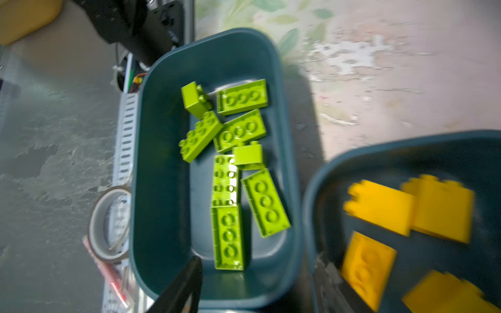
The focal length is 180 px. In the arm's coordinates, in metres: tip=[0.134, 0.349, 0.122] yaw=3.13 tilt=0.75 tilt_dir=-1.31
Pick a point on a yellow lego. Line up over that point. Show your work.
Yellow lego: pixel (369, 257)
Spot straight below the gripper: (275, 236)
Error right in the picture ≈ 0.087 m
Error up in the picture ≈ -0.013 m
Picture right, in the arm's axes = (cos(yaw), sin(yaw)) = (cos(3.13), sin(3.13)) = (-1.000, 0.012)
Picture up, in the arm's axes = (-sin(yaw), cos(yaw)) = (-0.012, -1.000)
Move = error right × picture right + error up × picture up = 0.087 × (-1.000, 0.012) + (-0.013) × (-0.012, -1.000) = (-0.087, 0.014) m
New position = tip + move = (0.134, 0.349) + (-0.087, 0.014) = (0.047, 0.363) m
Distance to move = √((-0.087)² + 0.014²) = 0.088 m
Lined up before the move (within 0.02 m)? 0.088 ≥ 0.02, so no
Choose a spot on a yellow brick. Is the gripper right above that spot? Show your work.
Yellow brick: pixel (444, 200)
Spot straight below the gripper: (275, 236)
Error right in the picture ≈ 0.139 m
Error up in the picture ≈ 0.034 m
Picture right, in the arm's axes = (cos(yaw), sin(yaw)) = (cos(3.13), sin(3.13)) = (-1.000, 0.012)
Picture up, in the arm's axes = (-sin(yaw), cos(yaw)) = (-0.012, -1.000)
Move = error right × picture right + error up × picture up = 0.139 × (-1.000, 0.012) + 0.034 × (-0.012, -1.000) = (-0.139, -0.032) m
New position = tip + move = (0.134, 0.349) + (-0.139, -0.032) = (-0.005, 0.317) m
Distance to move = √((-0.139)² + (-0.032)²) = 0.143 m
Lined up (within 0.02 m)? 0.143 ≥ 0.02, so no
